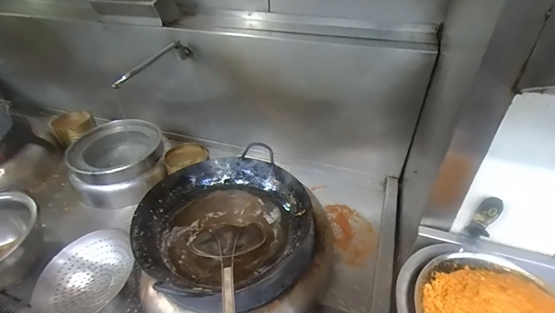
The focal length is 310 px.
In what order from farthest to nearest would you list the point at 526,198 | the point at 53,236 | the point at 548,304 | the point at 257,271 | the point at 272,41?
1. the point at 53,236
2. the point at 272,41
3. the point at 257,271
4. the point at 526,198
5. the point at 548,304

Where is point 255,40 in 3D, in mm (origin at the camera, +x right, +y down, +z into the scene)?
(-68, -358, 948)

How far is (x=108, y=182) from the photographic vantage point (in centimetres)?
101.6

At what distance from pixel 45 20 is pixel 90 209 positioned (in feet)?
2.56

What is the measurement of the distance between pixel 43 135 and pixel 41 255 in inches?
22.94

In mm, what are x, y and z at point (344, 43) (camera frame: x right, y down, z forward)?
(223, -377, 1018)

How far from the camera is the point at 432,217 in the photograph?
0.64 meters

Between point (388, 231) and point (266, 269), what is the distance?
39.0 cm

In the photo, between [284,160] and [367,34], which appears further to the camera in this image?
[284,160]

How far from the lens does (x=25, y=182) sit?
3.737 feet

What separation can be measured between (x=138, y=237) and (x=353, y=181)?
74.7 cm

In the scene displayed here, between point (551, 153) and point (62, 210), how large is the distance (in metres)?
1.35

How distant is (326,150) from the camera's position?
1175 millimetres

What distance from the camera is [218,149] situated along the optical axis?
127.6 centimetres

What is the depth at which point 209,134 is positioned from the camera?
1.36m

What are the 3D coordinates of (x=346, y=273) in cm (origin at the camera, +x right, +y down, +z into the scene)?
(19.2, 32.6, 85.6)

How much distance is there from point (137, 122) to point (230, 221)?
674 millimetres

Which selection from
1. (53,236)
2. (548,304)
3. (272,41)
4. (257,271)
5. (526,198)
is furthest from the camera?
(53,236)

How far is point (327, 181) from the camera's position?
1145 millimetres

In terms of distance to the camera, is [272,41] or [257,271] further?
[272,41]

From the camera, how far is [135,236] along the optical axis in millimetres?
721

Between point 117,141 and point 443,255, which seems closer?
point 443,255

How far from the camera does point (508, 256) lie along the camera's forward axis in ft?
2.02
